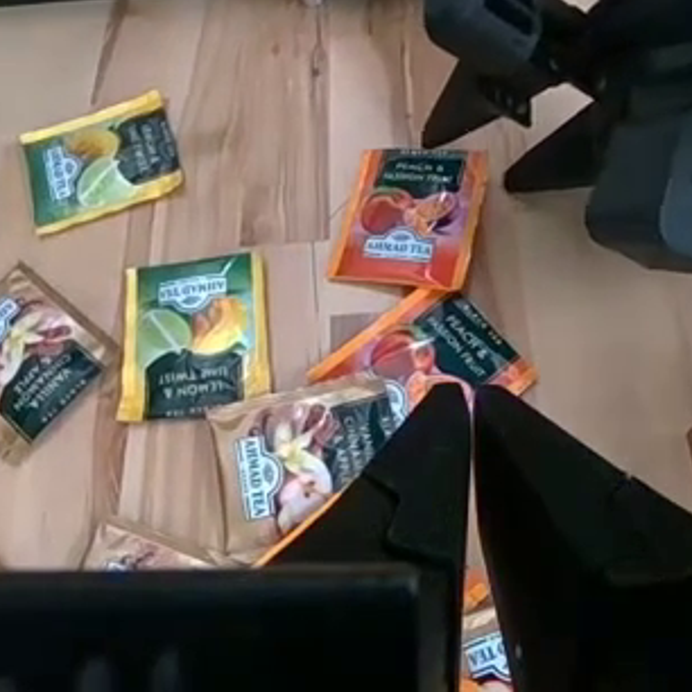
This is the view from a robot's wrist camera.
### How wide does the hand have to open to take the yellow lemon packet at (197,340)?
6.3 cm.

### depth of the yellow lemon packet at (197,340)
32.6 cm.

